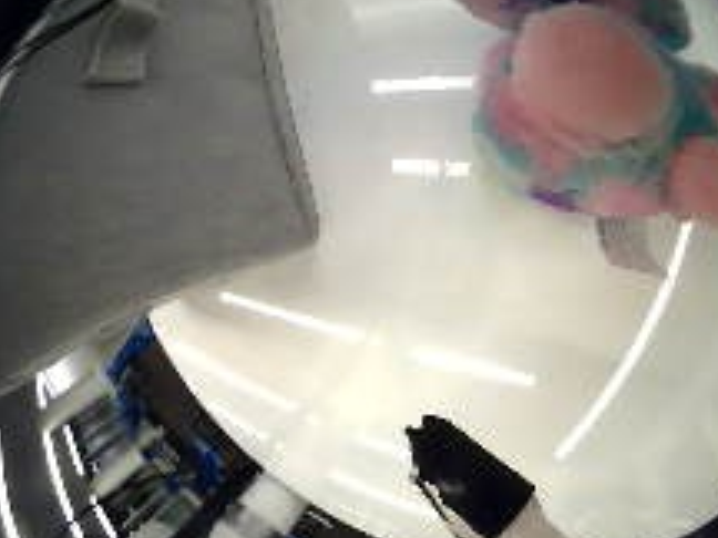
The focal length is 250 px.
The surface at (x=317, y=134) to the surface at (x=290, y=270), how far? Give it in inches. About 3.3 in apart.
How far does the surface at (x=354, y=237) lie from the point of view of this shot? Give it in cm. 13.7 cm or so.
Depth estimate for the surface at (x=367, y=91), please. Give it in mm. Roughly 115 mm from the viewpoint.
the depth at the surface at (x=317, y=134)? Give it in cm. It's roughly 13.3 cm from the lens.
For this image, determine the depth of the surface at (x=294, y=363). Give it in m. I'd estimate 0.187 m.
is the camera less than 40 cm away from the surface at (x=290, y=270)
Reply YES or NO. YES
